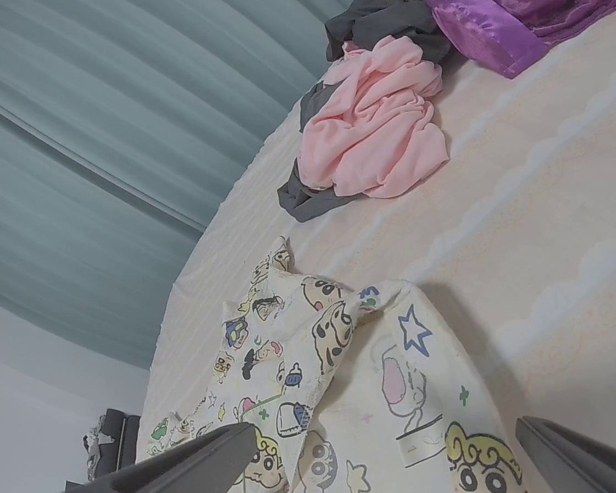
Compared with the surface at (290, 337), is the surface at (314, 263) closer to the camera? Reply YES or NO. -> NO
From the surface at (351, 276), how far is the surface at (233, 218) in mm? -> 674 mm
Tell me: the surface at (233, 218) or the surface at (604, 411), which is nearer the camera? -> The surface at (604, 411)
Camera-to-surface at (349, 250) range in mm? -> 256 mm
